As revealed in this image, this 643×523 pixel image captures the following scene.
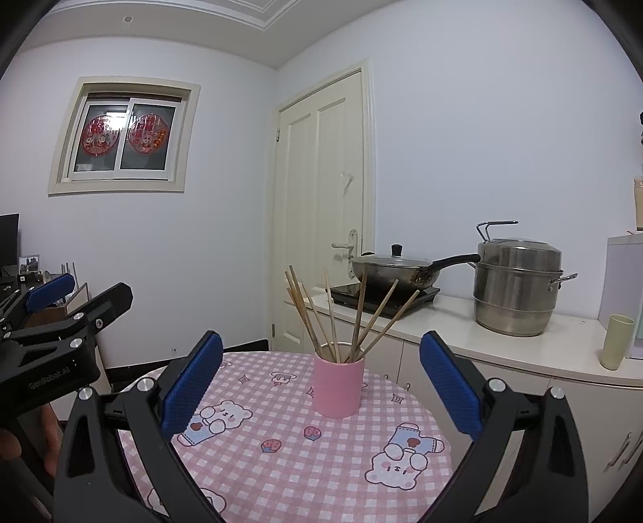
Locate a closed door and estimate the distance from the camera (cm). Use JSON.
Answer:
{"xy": [322, 209], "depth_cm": 144.9}

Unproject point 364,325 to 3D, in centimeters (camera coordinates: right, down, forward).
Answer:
(11.8, 16.7, 64.0)

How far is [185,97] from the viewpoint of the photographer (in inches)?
53.27

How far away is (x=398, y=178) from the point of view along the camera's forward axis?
1.067 meters

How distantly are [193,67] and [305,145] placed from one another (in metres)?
1.158

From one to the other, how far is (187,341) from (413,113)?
77.36 inches

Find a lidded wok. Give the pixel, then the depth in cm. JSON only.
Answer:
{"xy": [390, 274], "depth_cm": 71.9}

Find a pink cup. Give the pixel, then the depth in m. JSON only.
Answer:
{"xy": [338, 388], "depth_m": 0.339}

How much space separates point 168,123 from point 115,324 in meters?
1.442

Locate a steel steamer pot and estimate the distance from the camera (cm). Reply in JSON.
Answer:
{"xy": [517, 286], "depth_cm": 45.8}

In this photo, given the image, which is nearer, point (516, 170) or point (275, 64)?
point (516, 170)

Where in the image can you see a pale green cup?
(617,342)

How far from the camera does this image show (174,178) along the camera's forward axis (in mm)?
1406

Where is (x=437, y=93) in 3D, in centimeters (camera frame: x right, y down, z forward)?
(53.6, -77.4, 85.1)

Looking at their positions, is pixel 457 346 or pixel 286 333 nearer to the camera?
pixel 457 346

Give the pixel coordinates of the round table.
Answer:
(281, 475)

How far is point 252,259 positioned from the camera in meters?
1.840

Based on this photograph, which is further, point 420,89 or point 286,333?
point 286,333

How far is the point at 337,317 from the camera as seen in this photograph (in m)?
0.715

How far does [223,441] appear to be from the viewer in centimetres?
26.7

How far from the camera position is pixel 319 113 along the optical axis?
55.82 inches

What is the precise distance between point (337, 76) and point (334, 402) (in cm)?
167.5

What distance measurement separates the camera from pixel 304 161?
1.543m
